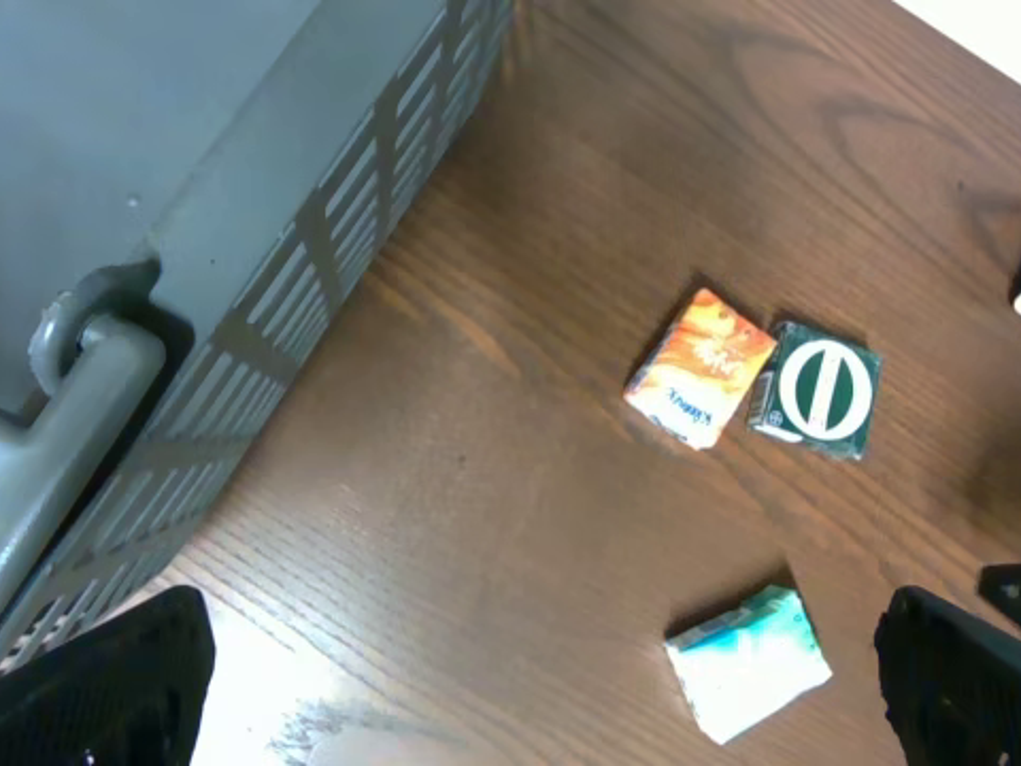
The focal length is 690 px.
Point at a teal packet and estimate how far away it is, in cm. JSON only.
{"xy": [749, 662], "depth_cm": 35.2}
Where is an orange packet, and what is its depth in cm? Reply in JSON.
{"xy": [696, 375], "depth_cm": 37.0}
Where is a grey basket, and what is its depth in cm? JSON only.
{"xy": [305, 179], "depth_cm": 17.8}
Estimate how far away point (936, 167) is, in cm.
44.9
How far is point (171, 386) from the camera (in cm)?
16.8
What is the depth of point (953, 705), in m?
0.07
